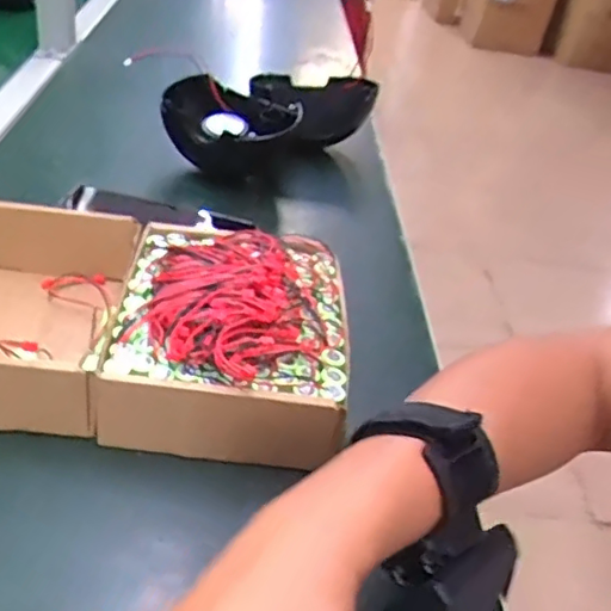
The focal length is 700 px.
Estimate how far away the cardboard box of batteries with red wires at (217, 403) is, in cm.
44.4
